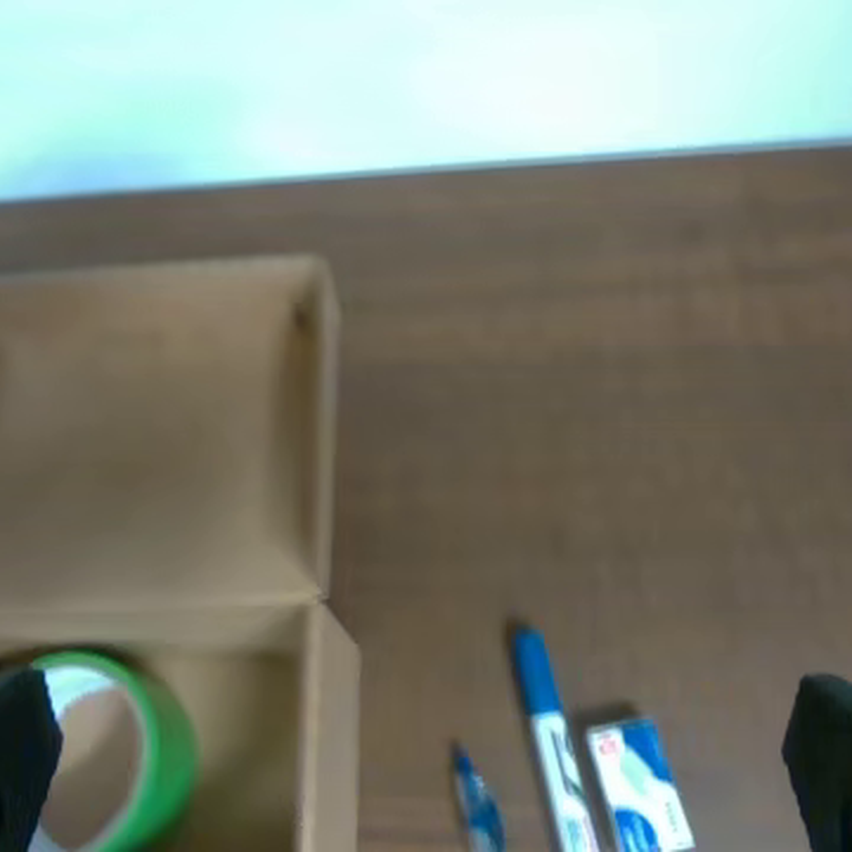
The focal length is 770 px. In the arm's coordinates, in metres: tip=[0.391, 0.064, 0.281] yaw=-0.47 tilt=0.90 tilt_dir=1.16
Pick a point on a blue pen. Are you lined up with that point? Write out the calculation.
Blue pen: pixel (533, 666)
Going straight down, the gripper lands at: (469, 784)
Offset right in the image ≈ 0.031 m
Offset up in the image ≈ 0.051 m
Image right, in the arm's axes = (cos(yaw), sin(yaw)) = (cos(-0.47), sin(-0.47)) = (0.892, -0.453)
Image up, in the arm's axes = (-sin(yaw), cos(yaw)) = (0.453, 0.892)
Move = offset right × image right + offset up × image up = 0.031 × (0.892, -0.453) + 0.051 × (0.453, 0.892) = (0.051, 0.031) m
New position = tip + move = (0.391, 0.064) + (0.051, 0.031) = (0.442, 0.095) m
Distance to move = √(0.051² + 0.031²) = 0.060 m
Lined up (within 0.02 m)? 0.060 ≥ 0.02, so no
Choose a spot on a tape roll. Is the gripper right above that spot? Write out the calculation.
Tape roll: pixel (91, 685)
Going straight down, the gripper lands at: (469, 784)
Offset right in the image ≈ -0.182 m
Offset up in the image ≈ 0.042 m
Image right, in the arm's axes = (cos(yaw), sin(yaw)) = (cos(-0.47), sin(-0.47)) = (0.892, -0.453)
Image up, in the arm's axes = (-sin(yaw), cos(yaw)) = (0.453, 0.892)
Move = offset right × image right + offset up × image up = -0.182 × (0.892, -0.453) + 0.042 × (0.453, 0.892) = (-0.143, 0.120) m
New position = tip + move = (0.391, 0.064) + (-0.143, 0.120) = (0.248, 0.184) m
Distance to move = √((-0.143)² + 0.120²) = 0.187 m
Lined up (within 0.02 m)? 0.187 ≥ 0.02, so no
